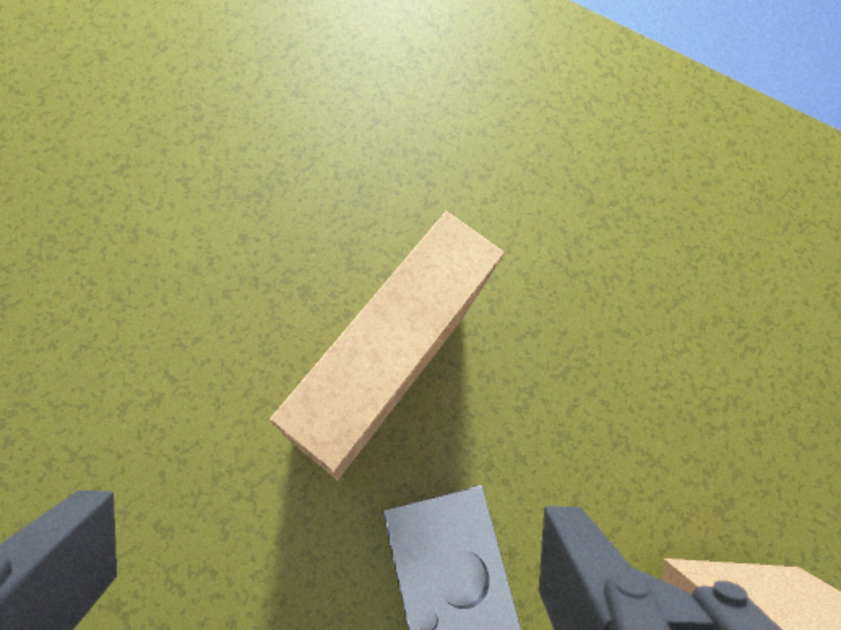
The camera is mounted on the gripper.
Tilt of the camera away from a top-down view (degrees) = 19
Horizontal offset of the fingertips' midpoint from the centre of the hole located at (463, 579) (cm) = 8.2
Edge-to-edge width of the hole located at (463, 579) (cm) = 3.2
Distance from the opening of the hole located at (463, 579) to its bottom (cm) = 1.1
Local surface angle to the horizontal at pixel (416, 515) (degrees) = 0
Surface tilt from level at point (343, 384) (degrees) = 0
